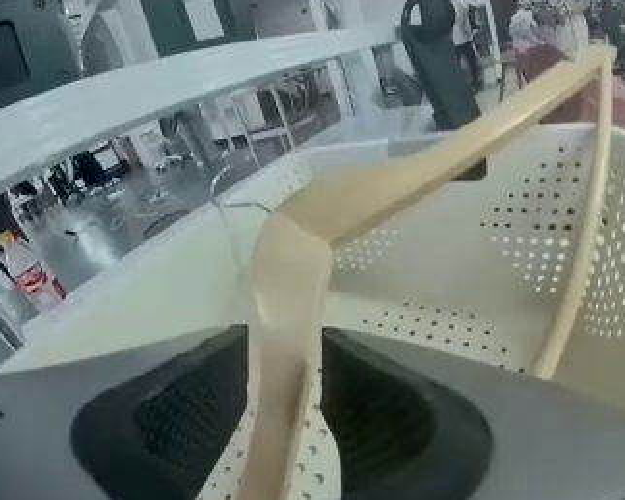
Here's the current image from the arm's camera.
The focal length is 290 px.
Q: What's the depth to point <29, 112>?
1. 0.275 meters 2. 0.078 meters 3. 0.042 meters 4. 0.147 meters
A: 4.
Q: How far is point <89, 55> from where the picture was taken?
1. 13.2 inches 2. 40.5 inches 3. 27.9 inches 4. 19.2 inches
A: 1.
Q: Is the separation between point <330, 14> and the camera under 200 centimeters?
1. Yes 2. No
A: 1.
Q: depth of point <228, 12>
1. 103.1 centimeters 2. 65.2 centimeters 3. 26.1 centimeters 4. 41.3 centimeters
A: 4.
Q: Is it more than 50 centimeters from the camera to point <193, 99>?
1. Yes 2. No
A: 2.
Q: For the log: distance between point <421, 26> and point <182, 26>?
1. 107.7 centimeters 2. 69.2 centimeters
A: 2.
